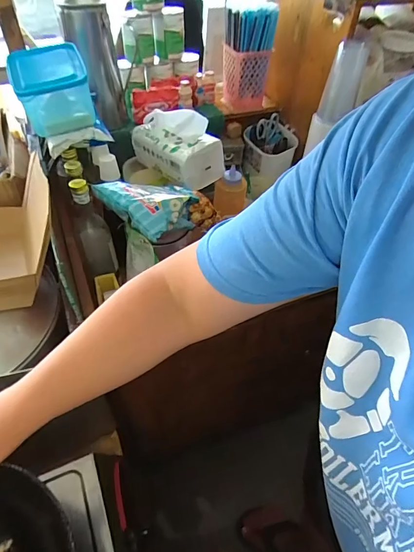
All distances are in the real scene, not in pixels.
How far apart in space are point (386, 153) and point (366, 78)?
742 mm

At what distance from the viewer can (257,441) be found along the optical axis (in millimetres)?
1530

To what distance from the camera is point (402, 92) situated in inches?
9.74

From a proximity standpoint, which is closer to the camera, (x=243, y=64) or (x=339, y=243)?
(x=339, y=243)

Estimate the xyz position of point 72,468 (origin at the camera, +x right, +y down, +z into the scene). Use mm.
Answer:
(-218, 312, 585)

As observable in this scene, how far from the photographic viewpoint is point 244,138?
103.5cm

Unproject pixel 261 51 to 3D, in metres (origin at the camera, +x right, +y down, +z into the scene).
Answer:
(0.133, -0.549, 0.881)

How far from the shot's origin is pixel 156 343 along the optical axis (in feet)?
1.248

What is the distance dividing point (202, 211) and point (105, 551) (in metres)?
0.567

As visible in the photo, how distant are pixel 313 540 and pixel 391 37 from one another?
1.417 m

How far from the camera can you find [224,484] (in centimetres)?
149.5

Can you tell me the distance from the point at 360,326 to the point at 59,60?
67.5 centimetres

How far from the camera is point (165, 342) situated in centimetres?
38.5

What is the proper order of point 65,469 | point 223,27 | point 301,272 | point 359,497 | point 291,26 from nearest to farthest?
point 301,272 < point 359,497 < point 65,469 < point 291,26 < point 223,27

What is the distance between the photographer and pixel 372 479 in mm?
321

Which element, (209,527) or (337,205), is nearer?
(337,205)

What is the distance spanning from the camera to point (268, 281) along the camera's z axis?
319mm

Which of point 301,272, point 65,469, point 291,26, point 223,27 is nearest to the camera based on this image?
point 301,272

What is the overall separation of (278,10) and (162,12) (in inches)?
10.91

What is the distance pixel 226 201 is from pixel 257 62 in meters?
0.400

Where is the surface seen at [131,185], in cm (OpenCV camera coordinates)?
(-12.6, -15.1, 60.3)

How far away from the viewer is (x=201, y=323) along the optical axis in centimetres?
38.5

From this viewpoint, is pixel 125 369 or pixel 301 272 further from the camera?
pixel 125 369
